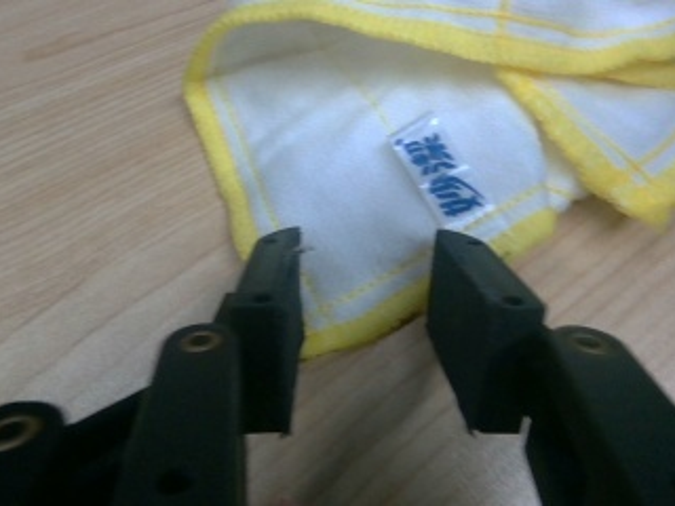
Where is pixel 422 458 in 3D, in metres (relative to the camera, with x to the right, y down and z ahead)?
(0.018, 0.043, 0.096)

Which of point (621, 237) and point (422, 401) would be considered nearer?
point (422, 401)

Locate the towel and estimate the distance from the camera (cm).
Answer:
[332, 135], 12.0 cm

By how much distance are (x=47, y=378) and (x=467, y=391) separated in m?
0.093

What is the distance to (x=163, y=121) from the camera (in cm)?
14.0

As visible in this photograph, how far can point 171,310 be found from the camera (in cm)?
11.1

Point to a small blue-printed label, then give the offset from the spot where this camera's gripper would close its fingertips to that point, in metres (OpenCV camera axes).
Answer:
(444, 167), offset (0.018, -0.028, -0.006)

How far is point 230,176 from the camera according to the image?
12.6 cm

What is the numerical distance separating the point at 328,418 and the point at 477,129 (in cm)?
7.7

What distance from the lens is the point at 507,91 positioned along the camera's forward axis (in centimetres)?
11.8

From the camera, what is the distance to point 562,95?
118 mm

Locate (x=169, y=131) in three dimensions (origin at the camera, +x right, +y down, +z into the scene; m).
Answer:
(-0.051, -0.037, 0.138)

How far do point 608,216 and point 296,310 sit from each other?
0.305 ft

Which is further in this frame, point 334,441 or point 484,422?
point 334,441

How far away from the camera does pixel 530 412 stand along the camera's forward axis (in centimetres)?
7.1

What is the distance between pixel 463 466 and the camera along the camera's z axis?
0.315 feet

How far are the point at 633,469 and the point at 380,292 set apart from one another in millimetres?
61

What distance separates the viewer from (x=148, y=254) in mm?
119

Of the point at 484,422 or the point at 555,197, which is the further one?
the point at 555,197
